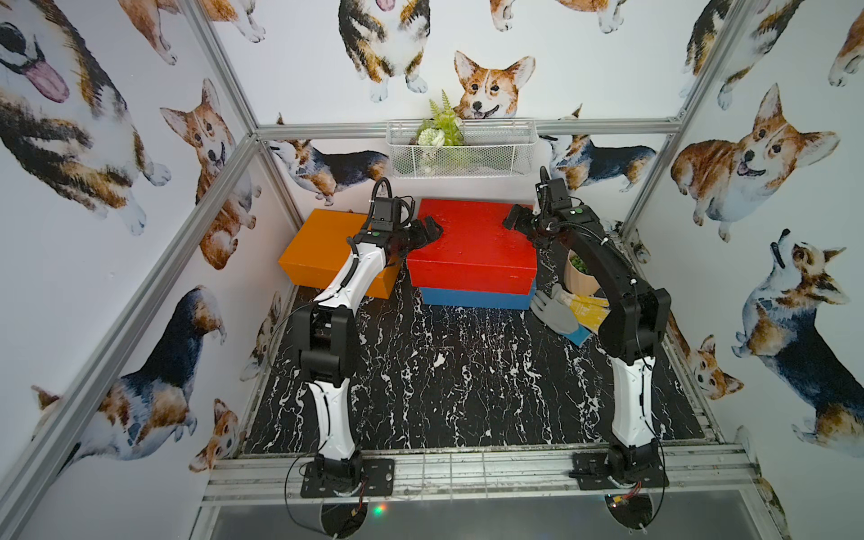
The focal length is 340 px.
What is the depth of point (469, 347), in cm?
95.7
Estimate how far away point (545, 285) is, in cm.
109.8
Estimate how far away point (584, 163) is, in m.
1.069
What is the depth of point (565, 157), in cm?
105.5
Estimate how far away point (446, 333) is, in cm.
98.7
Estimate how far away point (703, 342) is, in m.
0.914
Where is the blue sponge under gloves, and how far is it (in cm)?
(581, 335), 97.4 cm
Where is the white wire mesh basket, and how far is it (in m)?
(504, 147), 0.857 m
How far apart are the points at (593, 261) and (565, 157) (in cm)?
55.0
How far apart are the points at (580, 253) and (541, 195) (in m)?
0.175
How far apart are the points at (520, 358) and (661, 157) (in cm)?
74.2
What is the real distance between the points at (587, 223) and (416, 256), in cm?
41.7
